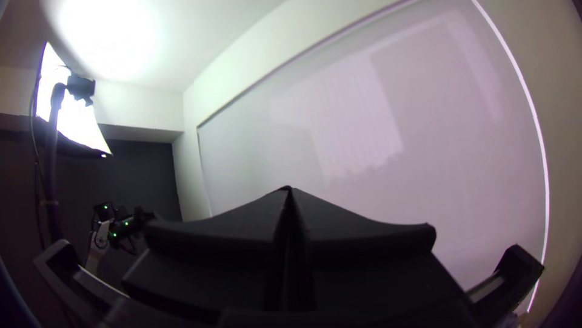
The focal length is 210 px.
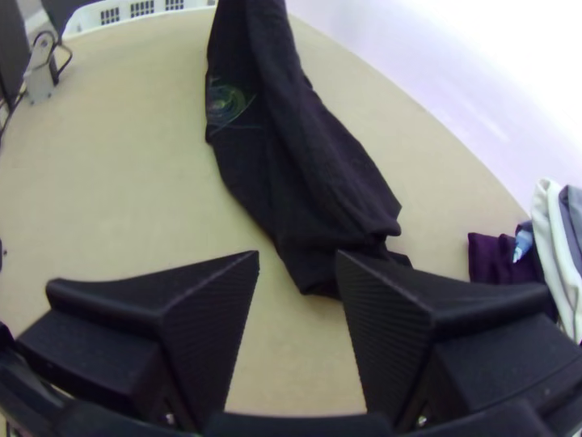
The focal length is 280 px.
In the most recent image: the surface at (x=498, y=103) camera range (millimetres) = 428
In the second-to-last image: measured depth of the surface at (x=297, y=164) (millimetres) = 949
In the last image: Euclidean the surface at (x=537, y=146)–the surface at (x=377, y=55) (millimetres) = 485
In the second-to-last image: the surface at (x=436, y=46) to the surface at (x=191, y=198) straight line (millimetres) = 1859
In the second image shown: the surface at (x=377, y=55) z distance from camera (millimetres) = 644
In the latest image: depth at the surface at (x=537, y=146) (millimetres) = 388
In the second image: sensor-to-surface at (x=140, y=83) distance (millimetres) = 366
